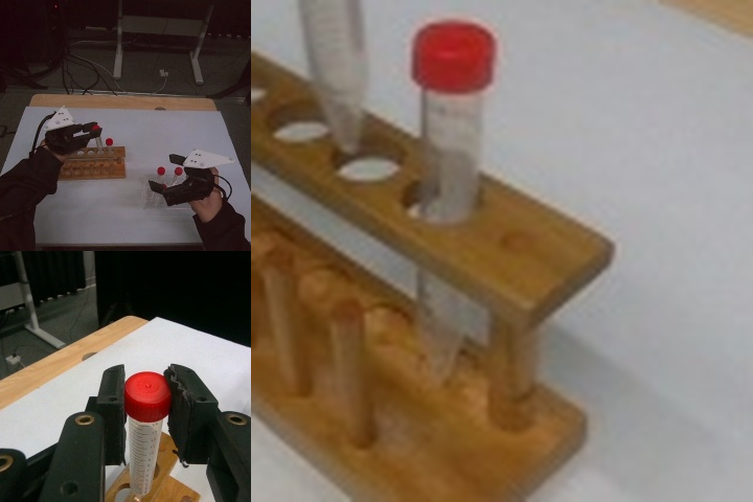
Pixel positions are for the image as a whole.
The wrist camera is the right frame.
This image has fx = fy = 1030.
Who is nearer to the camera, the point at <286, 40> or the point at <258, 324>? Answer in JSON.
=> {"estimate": "point at <258, 324>"}
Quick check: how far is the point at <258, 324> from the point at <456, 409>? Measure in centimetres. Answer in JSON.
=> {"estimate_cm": 7.7}
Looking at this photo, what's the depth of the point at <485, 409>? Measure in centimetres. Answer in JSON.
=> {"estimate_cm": 32.8}
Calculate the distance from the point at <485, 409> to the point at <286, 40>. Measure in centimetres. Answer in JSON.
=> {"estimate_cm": 27.1}
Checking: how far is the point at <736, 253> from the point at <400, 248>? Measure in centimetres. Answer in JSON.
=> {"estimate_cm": 16.8}
